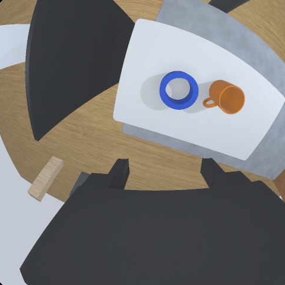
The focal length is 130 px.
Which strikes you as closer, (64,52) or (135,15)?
(64,52)

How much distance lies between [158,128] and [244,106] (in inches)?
12.92

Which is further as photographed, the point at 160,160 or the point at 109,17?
the point at 160,160

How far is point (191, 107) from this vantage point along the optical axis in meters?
0.386

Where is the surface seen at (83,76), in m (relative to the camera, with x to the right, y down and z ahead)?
(-0.270, -0.295, 0.495)

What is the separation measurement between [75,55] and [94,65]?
186 millimetres

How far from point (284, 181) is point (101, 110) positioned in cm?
184.5

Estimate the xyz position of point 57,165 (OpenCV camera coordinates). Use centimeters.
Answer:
(-160.8, 42.1, 205.9)

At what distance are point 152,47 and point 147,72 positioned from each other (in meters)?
0.079

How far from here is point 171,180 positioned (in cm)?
204.0

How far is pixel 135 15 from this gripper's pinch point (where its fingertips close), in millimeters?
1412

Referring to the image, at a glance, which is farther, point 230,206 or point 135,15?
point 135,15

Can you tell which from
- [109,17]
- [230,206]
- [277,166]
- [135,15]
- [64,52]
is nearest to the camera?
[230,206]

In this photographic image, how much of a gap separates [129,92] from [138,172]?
1737mm

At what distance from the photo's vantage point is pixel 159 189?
7.291 feet

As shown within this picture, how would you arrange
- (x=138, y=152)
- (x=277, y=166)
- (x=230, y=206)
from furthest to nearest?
(x=138, y=152)
(x=277, y=166)
(x=230, y=206)

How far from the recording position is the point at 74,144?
74.72 inches

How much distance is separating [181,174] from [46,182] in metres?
2.267

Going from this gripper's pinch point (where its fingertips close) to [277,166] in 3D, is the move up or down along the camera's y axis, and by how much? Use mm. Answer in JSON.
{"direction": "down", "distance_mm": 123}

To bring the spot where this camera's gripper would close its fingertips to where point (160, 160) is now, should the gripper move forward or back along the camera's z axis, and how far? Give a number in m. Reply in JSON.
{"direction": "forward", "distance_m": 1.667}

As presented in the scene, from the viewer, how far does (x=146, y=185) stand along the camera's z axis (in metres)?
2.206

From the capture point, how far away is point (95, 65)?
55.1 centimetres

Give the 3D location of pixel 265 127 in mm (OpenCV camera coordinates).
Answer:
(500, -64, 359)

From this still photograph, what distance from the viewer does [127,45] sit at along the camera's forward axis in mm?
816

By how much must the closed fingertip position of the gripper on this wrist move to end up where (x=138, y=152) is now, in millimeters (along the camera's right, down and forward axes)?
(-86, 118, 1649)

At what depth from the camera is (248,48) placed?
22.7cm

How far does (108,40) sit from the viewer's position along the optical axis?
0.528 meters
